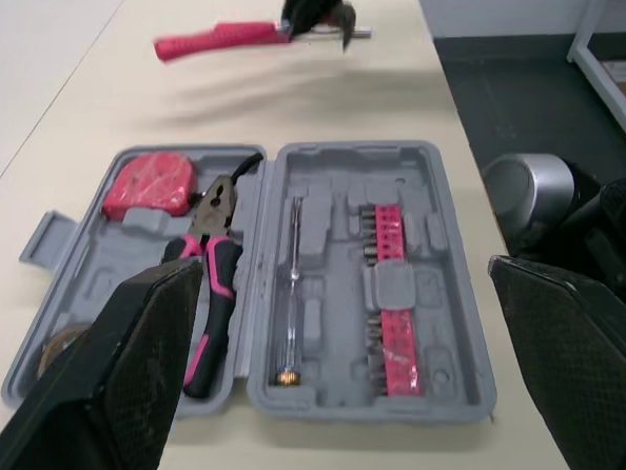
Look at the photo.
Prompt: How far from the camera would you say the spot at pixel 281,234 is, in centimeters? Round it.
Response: approx. 26 centimeters

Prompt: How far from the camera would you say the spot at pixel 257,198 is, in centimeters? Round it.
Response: approx. 28 centimeters

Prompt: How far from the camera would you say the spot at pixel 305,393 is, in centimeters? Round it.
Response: approx. 20 centimeters

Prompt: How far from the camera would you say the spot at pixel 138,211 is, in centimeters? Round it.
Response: approx. 28 centimeters

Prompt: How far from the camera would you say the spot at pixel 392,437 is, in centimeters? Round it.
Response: approx. 20 centimeters

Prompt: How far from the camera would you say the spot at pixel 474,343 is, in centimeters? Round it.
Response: approx. 21 centimeters

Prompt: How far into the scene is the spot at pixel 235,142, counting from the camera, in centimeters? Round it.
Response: approx. 35 centimeters

